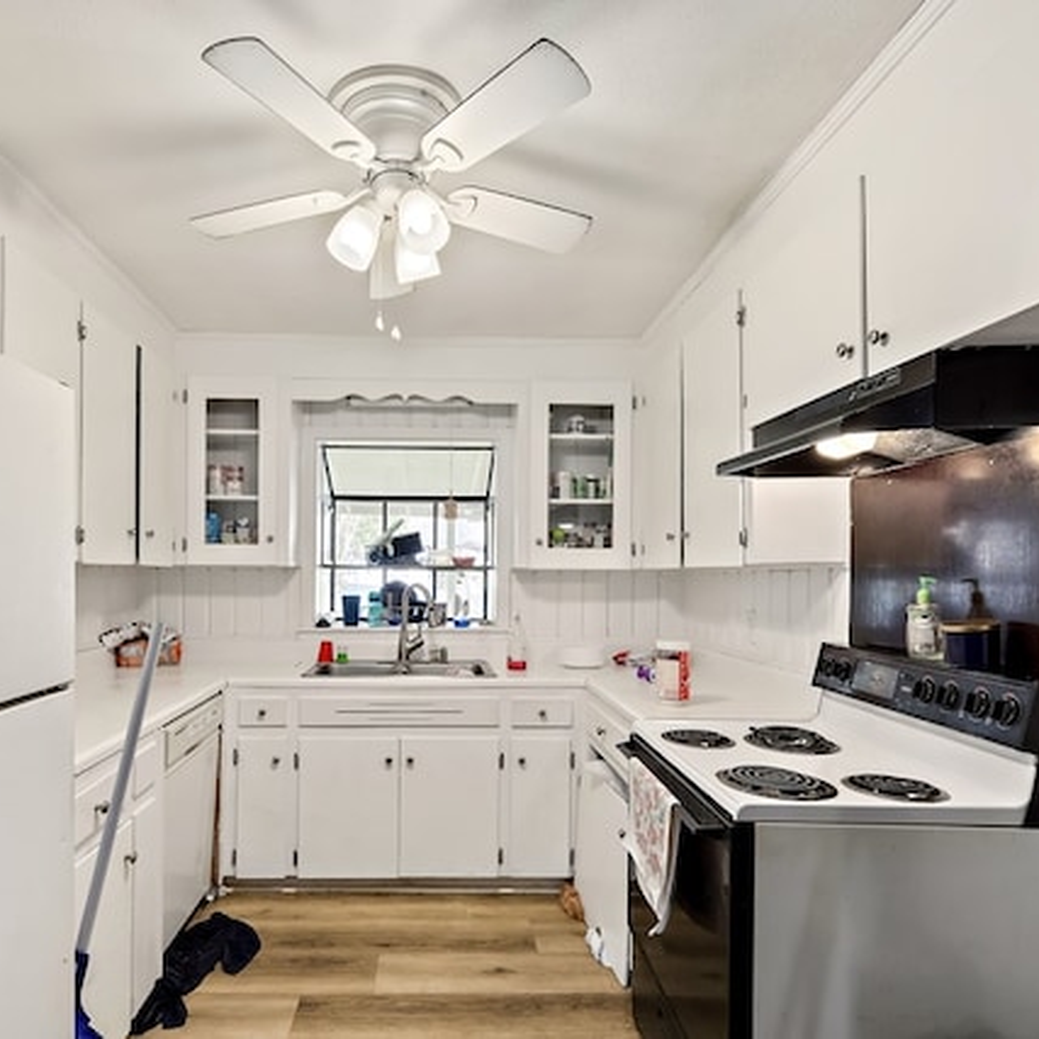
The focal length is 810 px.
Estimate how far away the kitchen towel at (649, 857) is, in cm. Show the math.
Edges: (649, 768), (649, 936)
True size ~ 36.8 cm
Apparent size = 936 - 768 = 168 px
Distance = focal length * true size / apparent size = 810 * 36.8 / 168 = 177.4 cm
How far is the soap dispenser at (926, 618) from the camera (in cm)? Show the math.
Edges: (923, 575), (923, 659)
True size ~ 18.1 cm
Apparent size = 659 - 575 = 84 px
Distance = focal length * true size / apparent size = 810 * 18.1 / 84 = 174.5 cm
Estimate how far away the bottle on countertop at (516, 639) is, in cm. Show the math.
Edges: (518, 614), (513, 673)
True size ~ 27.1 cm
Apparent size = sqrt((518 - 513)**2 + (673 - 614)**2) = 59 px
Distance = focal length * true size / apparent size = 810 * 27.1 / 59 = 372.1 cm
